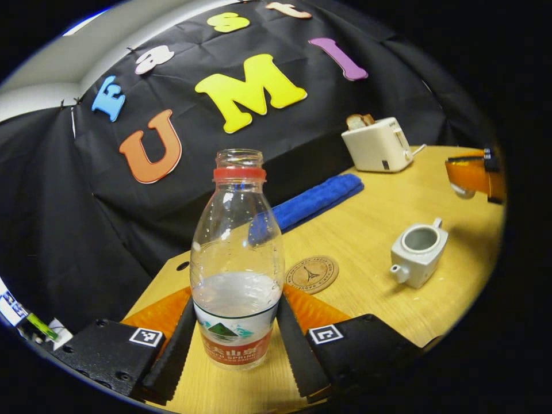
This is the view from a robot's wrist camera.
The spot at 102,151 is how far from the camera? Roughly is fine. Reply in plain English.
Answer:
50 cm or so.
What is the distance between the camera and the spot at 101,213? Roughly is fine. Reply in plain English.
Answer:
About 53 cm from the camera.
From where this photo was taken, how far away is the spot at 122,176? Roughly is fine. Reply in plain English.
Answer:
It's about 55 cm away.
